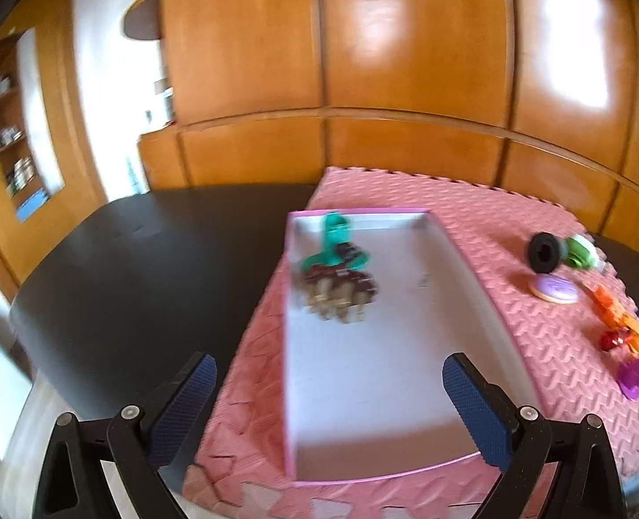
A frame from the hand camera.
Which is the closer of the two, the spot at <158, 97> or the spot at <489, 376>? the spot at <489, 376>
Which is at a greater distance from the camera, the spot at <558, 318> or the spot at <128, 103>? the spot at <128, 103>
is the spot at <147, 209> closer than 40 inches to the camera yep
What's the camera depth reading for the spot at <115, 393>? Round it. 8 inches
